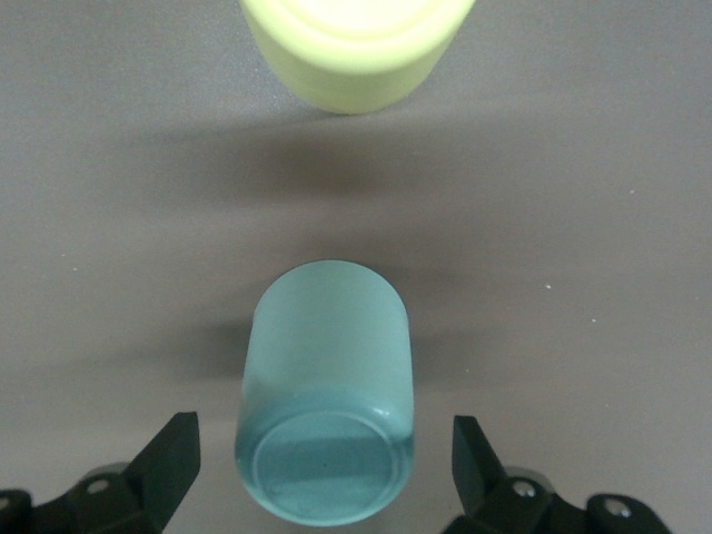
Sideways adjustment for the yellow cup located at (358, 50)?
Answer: Right by 10 millimetres.
